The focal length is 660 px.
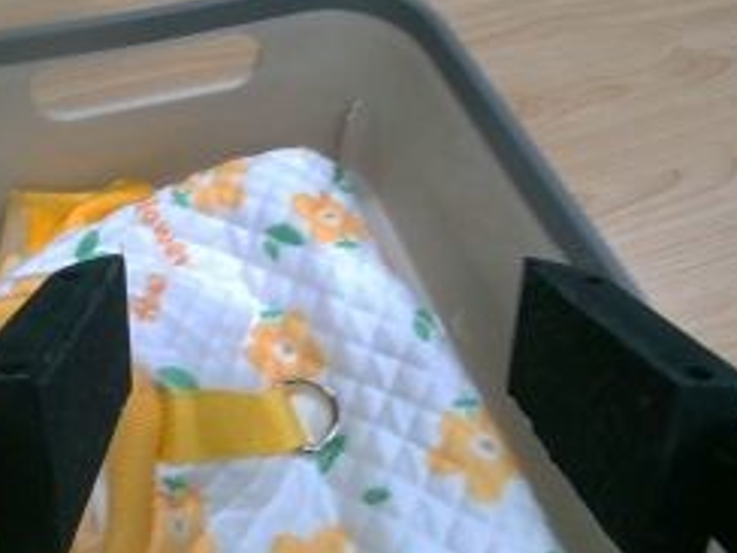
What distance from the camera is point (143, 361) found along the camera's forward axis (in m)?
0.185

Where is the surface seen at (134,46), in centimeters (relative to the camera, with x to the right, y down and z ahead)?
(-7.9, -7.8, 21.1)

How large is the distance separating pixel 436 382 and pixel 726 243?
0.174 m

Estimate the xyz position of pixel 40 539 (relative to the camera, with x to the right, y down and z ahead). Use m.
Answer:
(-0.037, 0.030, 0.069)

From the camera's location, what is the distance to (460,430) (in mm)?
201

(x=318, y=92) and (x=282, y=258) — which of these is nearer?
(x=282, y=258)

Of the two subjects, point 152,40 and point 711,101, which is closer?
point 152,40

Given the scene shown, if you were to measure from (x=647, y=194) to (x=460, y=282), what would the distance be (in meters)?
0.127

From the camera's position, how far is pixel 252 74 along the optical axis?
9.66 inches

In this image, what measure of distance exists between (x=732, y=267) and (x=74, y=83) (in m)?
0.281

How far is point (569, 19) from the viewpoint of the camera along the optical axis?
0.387 meters

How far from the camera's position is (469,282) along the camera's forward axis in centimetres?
23.6

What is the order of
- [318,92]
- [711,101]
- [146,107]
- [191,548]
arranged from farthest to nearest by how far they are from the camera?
[711,101] > [318,92] > [146,107] > [191,548]

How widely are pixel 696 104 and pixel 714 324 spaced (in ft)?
0.435

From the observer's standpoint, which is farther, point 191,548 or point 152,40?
point 152,40

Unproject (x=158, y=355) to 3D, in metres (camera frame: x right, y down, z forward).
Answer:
(-0.062, 0.023, 0.187)

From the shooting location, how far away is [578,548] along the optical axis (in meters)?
0.209

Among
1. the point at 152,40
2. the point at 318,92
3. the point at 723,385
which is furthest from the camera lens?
the point at 318,92

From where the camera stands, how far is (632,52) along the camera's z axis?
14.81 inches

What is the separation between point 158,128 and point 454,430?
0.153 meters

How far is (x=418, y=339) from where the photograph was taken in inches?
8.35

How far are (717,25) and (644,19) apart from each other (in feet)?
0.130

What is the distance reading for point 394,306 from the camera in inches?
8.50
